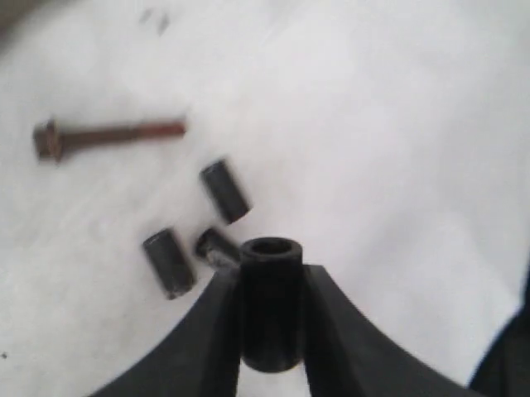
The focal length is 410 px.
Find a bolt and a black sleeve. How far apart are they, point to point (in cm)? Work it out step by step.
Bolt: pixel (108, 136), depth ≈ 17.0 cm
Black sleeve: pixel (272, 319), depth ≈ 10.1 cm
Difference across the image ≈ 8.5 cm
Depth difference = 17.0 − 10.1 = 6.9 cm
Straight-line distance = √(difference across the image² + depth difference²) = √(8.5² + 6.9²) = 10.9 cm
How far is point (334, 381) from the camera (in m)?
0.068
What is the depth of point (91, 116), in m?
0.166
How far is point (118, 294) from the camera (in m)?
0.180
